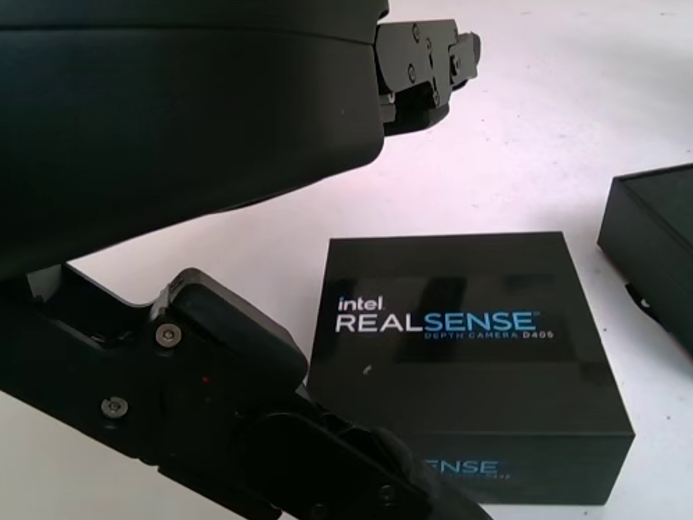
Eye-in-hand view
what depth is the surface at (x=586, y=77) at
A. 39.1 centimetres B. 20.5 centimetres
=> A.
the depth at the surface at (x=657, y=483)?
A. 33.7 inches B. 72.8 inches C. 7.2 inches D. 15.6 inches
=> C.
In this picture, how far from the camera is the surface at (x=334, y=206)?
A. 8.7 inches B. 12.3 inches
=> B.
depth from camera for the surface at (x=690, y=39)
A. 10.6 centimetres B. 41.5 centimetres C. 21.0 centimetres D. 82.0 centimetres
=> B.
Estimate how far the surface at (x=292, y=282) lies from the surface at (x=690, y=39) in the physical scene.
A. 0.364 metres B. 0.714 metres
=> A.
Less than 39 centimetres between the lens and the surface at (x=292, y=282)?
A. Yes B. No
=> A.
